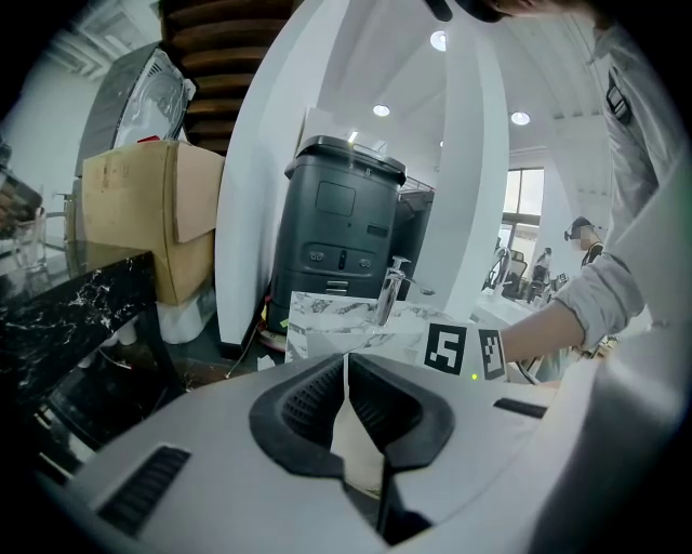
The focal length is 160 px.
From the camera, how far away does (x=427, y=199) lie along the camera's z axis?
909 millimetres

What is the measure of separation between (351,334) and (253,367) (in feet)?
2.09

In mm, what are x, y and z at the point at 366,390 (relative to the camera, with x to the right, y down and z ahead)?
(11, 66, 82)

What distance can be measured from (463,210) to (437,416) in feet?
2.34

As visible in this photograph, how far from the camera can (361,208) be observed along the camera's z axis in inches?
27.60

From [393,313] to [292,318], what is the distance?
306mm

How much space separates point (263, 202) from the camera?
2.509 ft

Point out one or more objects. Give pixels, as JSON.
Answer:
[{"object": "brown cardboard box", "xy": [142, 218]}]

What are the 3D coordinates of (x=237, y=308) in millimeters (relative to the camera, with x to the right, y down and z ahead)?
(-469, 149, 615)

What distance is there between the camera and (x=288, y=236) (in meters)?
0.68

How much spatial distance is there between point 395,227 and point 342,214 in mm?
592

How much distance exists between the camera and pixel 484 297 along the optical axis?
89.3cm

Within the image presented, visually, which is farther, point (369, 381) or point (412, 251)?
point (412, 251)

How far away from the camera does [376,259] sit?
2.651ft

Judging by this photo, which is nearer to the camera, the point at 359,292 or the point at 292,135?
the point at 359,292

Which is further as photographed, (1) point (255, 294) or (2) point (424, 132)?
(2) point (424, 132)

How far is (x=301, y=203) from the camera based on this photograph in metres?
0.64

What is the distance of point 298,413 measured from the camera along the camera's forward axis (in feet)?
0.20
